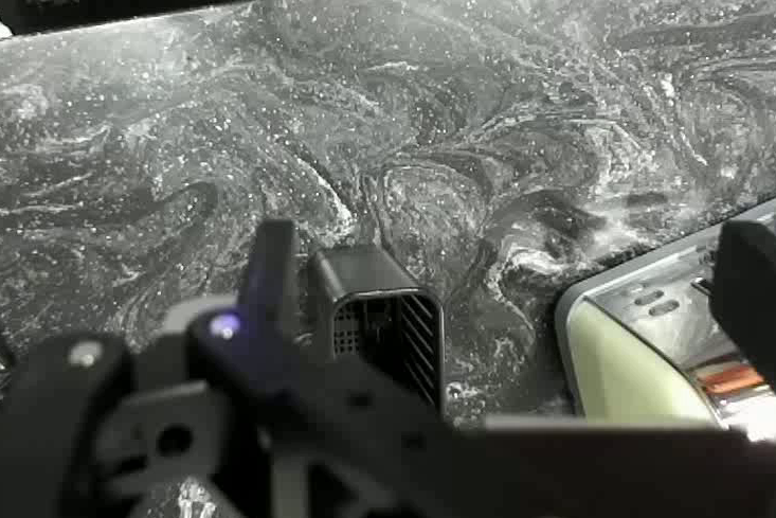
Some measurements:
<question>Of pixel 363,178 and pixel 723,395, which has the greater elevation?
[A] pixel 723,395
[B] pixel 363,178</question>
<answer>[A]</answer>
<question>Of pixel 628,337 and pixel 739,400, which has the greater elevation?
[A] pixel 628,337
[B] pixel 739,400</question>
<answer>[B]</answer>
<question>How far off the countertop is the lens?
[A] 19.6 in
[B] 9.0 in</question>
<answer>[A]</answer>
